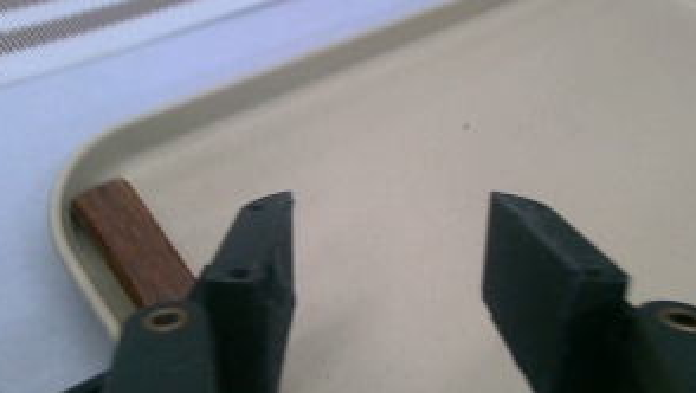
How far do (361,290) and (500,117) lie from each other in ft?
0.344

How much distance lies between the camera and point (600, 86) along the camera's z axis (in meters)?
0.245

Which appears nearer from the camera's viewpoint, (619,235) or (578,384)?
(578,384)

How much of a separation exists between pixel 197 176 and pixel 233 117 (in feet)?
0.089

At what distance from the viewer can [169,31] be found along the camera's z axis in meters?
0.203

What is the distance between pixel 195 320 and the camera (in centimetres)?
6.8

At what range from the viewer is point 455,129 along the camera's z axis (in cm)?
20.2

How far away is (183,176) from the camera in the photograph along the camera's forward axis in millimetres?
159

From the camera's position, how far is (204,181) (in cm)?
16.0

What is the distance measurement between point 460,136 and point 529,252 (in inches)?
4.65

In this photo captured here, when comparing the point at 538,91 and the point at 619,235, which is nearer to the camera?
the point at 619,235

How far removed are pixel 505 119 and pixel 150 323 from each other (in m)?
0.179

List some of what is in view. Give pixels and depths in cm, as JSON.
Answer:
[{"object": "bare tray", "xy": [548, 95], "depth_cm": 23.1}, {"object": "wooden handle", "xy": [131, 240], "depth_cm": 12.8}]

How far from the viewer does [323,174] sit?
173mm

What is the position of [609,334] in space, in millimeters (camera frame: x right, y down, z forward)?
(38, 20, 74)

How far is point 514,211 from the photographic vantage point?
0.307 ft

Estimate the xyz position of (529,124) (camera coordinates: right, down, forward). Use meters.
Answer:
(0.075, -0.030, 0.215)

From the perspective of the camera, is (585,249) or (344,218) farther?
(344,218)
